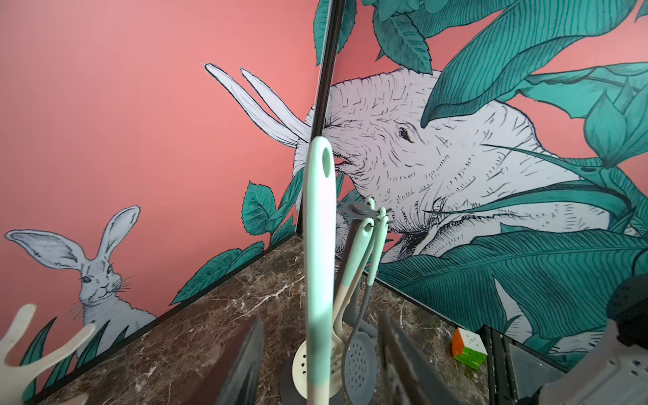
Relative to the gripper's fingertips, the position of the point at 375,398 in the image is lower.
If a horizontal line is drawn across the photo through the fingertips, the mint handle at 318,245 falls above it.
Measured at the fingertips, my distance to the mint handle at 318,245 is 50 millimeters.
